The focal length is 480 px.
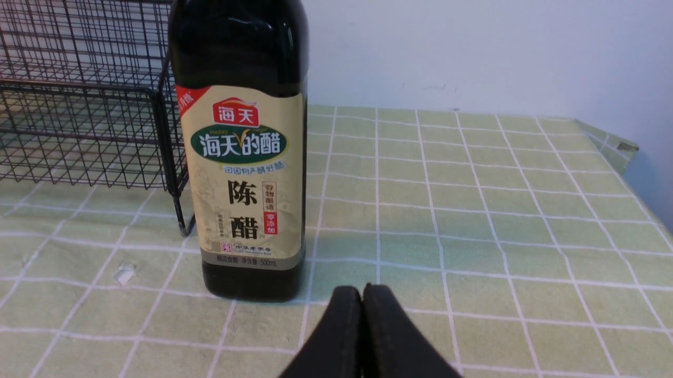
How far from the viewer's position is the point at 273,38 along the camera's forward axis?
209 mm

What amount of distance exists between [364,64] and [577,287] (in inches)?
13.00

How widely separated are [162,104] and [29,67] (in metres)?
0.373

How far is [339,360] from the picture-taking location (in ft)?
0.265

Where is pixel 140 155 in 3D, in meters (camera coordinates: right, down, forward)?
(-0.195, -0.040, 0.453)

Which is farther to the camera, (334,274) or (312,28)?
(312,28)

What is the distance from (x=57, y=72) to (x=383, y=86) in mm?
382

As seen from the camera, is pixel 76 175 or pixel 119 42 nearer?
pixel 76 175

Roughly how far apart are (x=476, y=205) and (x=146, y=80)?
0.404m

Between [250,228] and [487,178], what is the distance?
0.269 m

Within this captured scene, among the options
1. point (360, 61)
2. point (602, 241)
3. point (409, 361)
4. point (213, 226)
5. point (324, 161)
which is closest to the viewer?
point (409, 361)

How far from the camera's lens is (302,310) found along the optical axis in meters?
0.310

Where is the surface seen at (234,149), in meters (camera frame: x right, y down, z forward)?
(-0.057, -0.024, 0.240)

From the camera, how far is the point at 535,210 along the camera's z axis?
419 mm

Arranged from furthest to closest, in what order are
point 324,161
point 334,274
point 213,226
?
point 324,161 → point 334,274 → point 213,226

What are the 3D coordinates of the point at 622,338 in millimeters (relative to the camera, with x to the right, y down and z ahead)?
(178, 91, 309)

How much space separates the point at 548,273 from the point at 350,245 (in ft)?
0.486

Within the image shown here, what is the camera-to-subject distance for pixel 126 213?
0.380 metres

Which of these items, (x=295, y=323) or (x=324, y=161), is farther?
(x=324, y=161)

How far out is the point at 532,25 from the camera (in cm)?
51.4

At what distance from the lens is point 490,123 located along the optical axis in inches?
21.91

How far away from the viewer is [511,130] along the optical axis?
1.777ft

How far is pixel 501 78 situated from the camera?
55.0 centimetres
